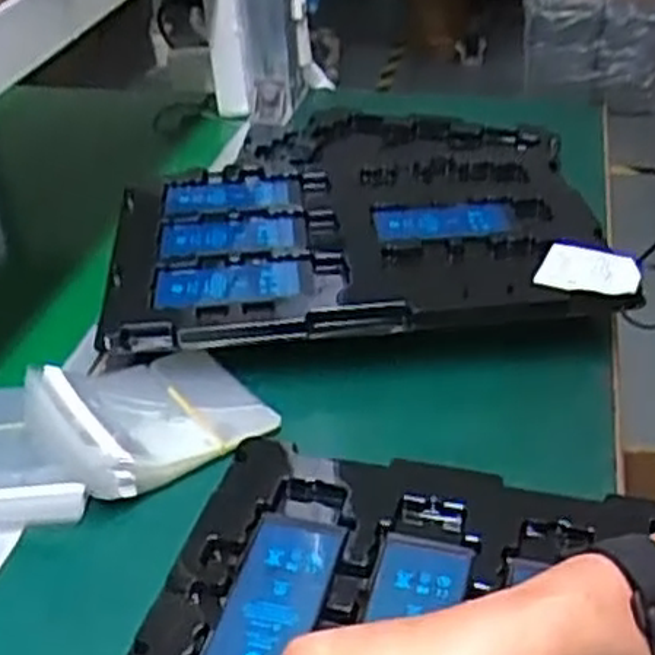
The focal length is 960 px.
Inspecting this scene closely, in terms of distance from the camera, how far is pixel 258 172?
0.746 metres

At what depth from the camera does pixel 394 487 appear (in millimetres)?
494

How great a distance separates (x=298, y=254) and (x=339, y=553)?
9.66 inches

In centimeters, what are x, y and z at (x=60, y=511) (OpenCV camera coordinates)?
(-13.6, 9.3, 48.7)

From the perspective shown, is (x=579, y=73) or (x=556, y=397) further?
(x=579, y=73)

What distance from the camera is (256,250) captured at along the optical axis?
2.138 feet

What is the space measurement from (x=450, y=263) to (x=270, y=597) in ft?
0.932

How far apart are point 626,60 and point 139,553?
250.2cm

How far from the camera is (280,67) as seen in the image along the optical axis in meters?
0.955

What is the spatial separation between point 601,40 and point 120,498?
2397 millimetres

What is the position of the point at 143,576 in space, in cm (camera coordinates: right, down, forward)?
(-8.9, 12.0, 46.0)

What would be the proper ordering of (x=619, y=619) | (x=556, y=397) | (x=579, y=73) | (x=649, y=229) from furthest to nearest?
1. (x=579, y=73)
2. (x=649, y=229)
3. (x=556, y=397)
4. (x=619, y=619)

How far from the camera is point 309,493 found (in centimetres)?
49.3

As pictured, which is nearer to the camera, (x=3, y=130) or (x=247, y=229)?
(x=247, y=229)

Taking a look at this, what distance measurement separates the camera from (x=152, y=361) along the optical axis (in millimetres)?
575

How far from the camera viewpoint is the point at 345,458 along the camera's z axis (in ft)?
1.715

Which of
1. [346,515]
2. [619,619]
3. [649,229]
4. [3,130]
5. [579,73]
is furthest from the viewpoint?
[579,73]

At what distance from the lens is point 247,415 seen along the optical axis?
0.570 m

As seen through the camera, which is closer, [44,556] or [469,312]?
[44,556]

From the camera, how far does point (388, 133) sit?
2.771 ft

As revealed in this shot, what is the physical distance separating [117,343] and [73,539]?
0.133 meters

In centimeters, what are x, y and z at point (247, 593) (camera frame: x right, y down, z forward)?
(-3.7, 12.3, 44.1)

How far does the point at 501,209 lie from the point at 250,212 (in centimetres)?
18.0
